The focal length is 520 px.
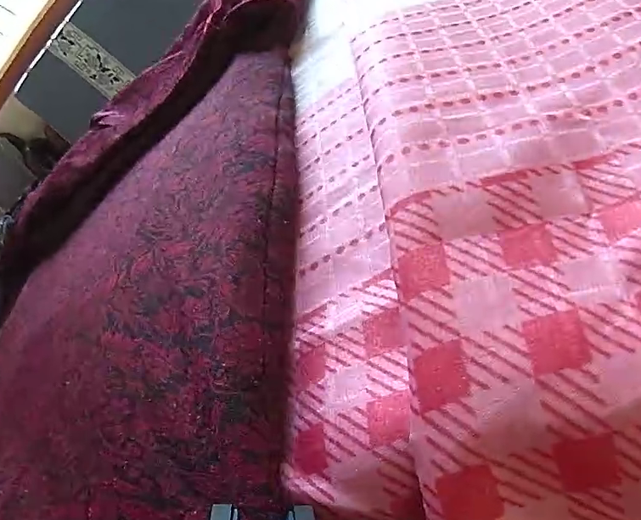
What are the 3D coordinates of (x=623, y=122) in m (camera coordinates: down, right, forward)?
(-0.041, 0.080, 0.119)

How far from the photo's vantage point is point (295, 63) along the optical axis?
30.4 centimetres

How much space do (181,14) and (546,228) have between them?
4.727ft

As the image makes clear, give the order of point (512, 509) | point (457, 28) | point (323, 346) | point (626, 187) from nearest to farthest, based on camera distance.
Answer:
point (512, 509)
point (626, 187)
point (323, 346)
point (457, 28)

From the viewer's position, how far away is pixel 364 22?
0.23m

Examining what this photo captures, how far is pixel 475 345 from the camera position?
102 millimetres

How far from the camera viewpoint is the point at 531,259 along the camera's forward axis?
0.11m

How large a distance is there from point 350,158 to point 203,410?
4.28 inches

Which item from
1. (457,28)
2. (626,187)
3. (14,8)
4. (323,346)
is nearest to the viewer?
(626,187)

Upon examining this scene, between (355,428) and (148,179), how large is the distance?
0.24 metres

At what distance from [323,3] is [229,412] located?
315mm

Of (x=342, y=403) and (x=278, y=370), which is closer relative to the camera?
(x=342, y=403)

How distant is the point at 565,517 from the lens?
0.268 feet

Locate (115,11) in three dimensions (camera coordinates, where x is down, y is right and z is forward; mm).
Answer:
(-754, -547, 1315)

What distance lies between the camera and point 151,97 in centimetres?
39.8

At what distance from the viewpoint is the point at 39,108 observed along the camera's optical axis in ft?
4.82

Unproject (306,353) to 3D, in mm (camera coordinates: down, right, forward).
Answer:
(27, -4, 149)

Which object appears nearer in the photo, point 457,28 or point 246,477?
point 246,477

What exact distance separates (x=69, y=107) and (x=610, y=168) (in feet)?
5.50

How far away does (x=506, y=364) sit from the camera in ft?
0.32

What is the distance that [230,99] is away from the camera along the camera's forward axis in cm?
28.2

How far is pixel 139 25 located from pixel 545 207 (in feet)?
4.92

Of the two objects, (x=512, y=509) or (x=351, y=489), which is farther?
(x=351, y=489)
